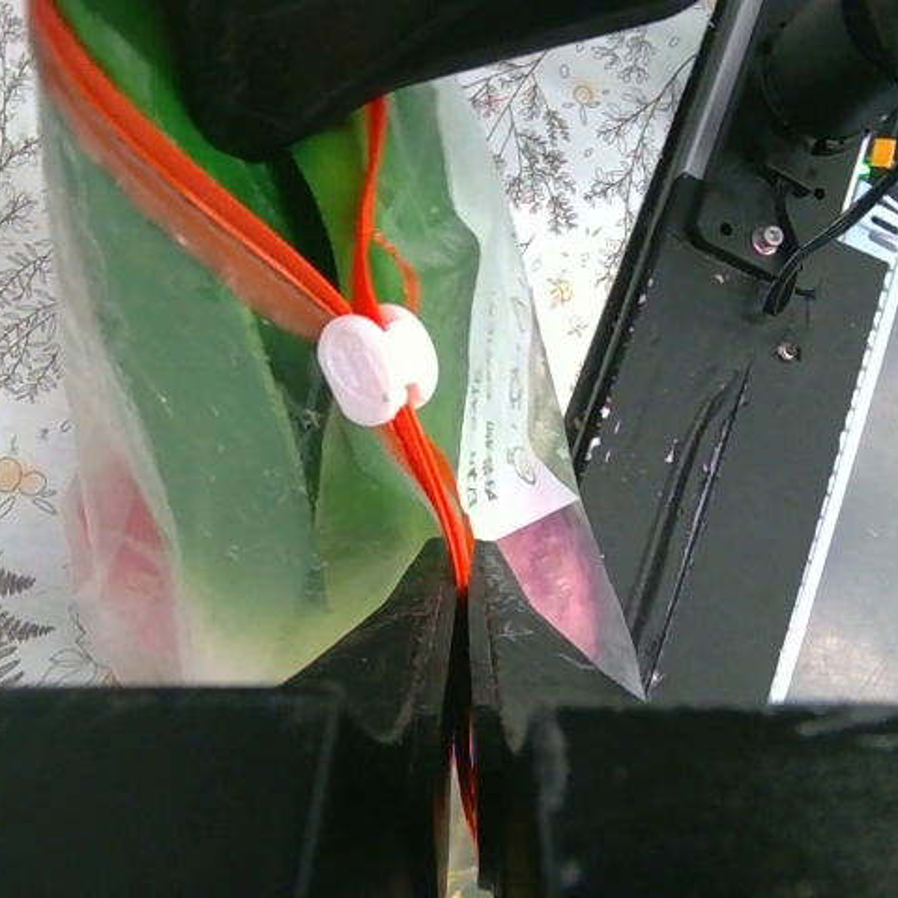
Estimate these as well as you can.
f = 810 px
In reality, the white slider at pixel (378, 363) is 16 mm wide.
